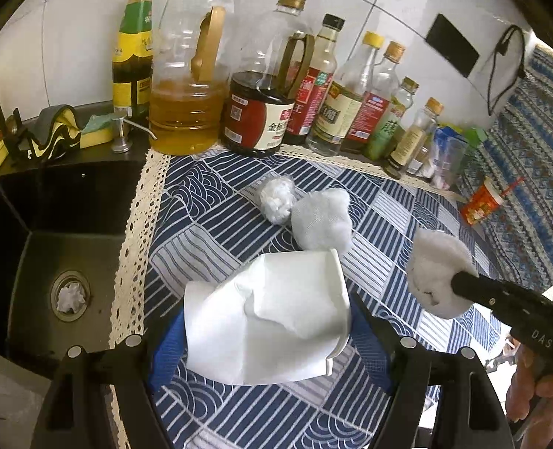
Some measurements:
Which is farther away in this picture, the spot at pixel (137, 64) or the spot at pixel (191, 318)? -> the spot at pixel (137, 64)
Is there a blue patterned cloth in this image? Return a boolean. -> true
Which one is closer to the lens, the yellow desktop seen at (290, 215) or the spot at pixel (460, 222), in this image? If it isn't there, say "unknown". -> unknown
